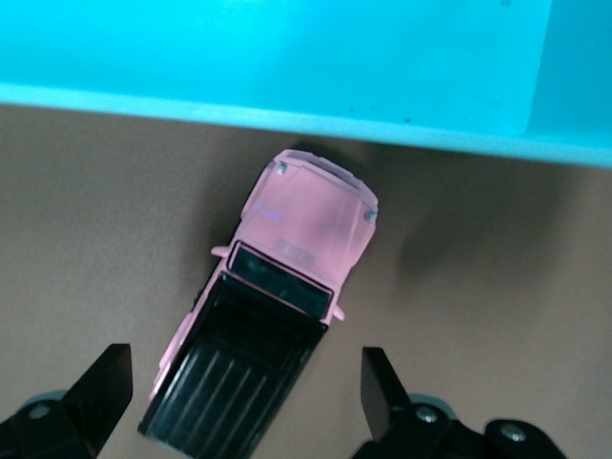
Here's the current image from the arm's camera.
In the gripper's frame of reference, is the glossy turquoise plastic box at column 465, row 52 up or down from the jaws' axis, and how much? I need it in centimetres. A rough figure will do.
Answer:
up: 12
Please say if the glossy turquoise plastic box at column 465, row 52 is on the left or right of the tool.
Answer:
right
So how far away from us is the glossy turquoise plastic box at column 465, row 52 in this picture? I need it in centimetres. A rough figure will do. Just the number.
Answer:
17
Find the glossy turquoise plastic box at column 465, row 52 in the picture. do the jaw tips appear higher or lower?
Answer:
lower
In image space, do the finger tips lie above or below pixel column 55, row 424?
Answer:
above
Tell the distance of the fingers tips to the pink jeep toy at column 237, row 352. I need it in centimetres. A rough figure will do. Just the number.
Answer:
2
